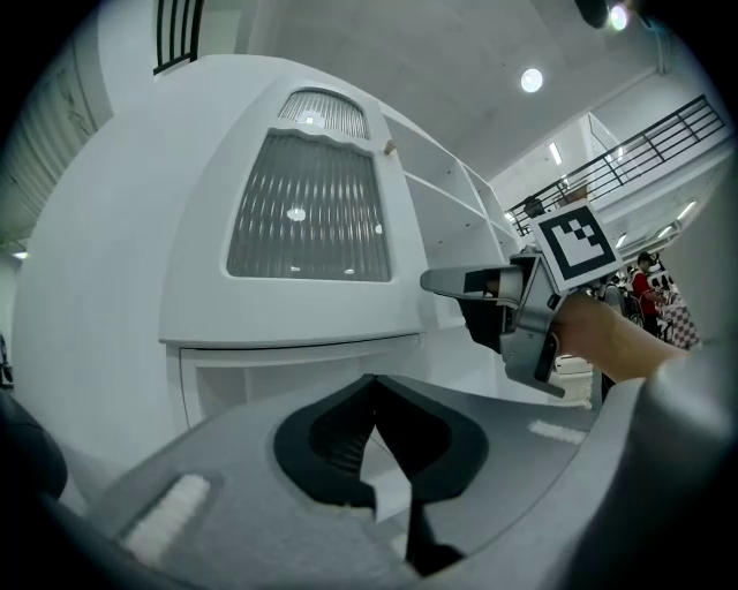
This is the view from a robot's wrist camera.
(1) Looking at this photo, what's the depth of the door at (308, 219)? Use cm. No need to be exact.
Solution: 18
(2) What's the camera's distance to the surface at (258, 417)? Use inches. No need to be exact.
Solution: 11
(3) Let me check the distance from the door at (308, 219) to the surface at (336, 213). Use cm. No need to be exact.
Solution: 4
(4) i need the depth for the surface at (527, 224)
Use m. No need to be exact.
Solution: 3.01
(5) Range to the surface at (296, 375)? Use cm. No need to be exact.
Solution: 34
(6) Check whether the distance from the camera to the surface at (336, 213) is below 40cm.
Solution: Yes.
